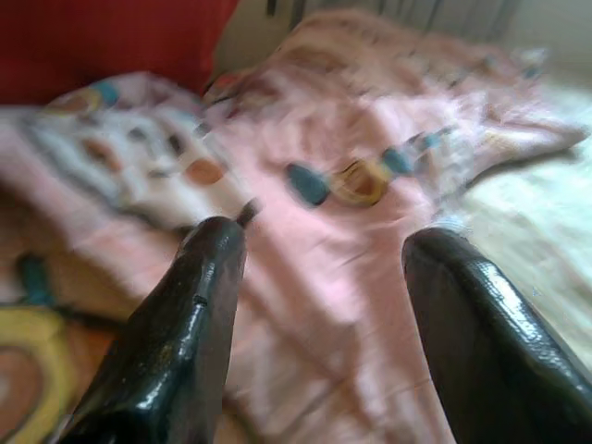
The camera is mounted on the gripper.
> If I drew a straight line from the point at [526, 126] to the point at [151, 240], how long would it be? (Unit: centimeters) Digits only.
74.1
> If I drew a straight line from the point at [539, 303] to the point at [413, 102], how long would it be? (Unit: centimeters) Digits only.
34.9
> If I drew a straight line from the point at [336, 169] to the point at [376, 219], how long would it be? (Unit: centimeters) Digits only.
8.7
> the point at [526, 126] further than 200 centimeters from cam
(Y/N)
N
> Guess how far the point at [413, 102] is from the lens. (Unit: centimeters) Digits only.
58.7
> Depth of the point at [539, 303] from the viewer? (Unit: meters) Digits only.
0.390
